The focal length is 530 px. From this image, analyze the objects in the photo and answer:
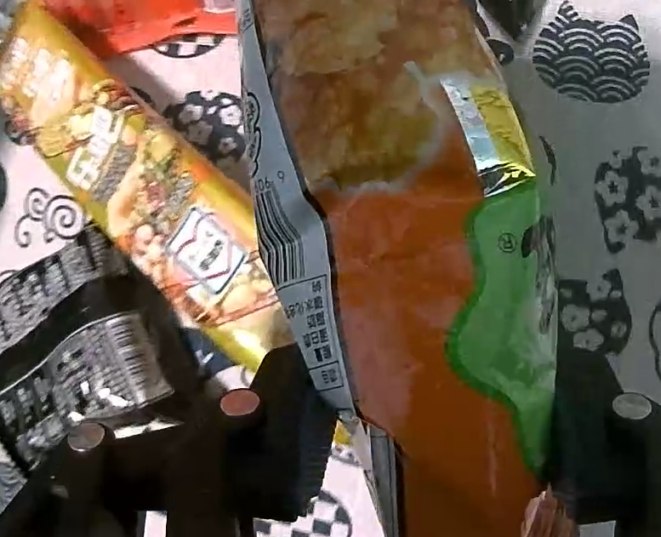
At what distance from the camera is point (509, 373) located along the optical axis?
0.07m

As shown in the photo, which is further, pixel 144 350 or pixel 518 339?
pixel 144 350

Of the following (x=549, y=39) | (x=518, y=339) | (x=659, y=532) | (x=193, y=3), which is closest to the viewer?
(x=659, y=532)

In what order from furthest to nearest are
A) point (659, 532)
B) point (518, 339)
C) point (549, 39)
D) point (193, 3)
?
1. point (193, 3)
2. point (549, 39)
3. point (518, 339)
4. point (659, 532)

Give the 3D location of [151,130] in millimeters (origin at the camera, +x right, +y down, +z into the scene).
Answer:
(-59, -41, 158)

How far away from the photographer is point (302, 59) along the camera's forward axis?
0.240 feet

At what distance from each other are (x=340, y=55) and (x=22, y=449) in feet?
0.60

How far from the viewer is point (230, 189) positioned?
6.04 inches

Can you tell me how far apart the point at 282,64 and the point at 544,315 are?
56 mm

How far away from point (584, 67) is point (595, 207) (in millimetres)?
47

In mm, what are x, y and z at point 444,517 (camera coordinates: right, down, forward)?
(17, 42, 80)

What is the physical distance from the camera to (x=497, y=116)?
0.07 m

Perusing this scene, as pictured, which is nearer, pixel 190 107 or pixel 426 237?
pixel 426 237

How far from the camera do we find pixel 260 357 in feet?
0.50

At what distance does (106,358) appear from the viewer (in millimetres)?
159

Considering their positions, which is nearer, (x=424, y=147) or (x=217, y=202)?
(x=424, y=147)

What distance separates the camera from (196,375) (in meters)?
0.19

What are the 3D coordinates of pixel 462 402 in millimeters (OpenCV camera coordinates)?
(18, 20, 74)

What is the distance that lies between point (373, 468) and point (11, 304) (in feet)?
0.52

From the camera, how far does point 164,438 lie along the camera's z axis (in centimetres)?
8.4

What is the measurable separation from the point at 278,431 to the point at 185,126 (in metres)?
0.14

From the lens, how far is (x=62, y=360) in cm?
16.3

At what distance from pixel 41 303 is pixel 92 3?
0.12m
